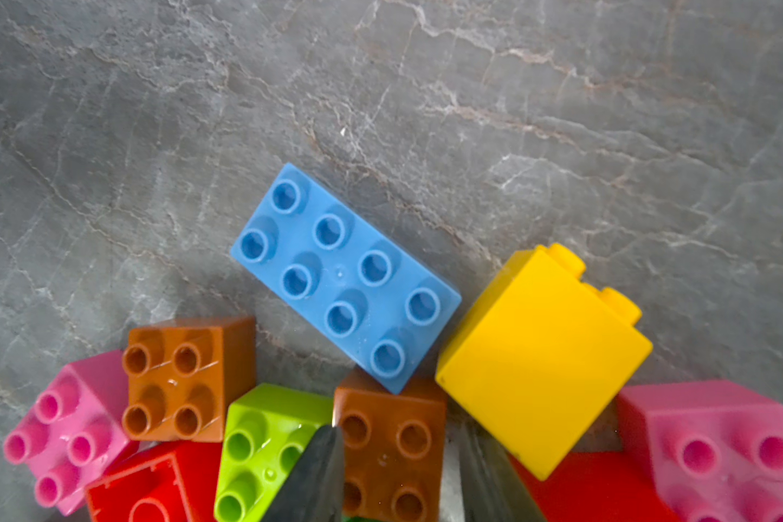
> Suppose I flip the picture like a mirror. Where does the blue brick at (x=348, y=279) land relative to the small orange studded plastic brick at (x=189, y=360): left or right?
left
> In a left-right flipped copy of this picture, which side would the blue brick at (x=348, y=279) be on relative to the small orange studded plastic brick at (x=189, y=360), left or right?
left
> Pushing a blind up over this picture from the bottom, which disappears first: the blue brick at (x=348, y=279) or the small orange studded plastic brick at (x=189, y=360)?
the small orange studded plastic brick
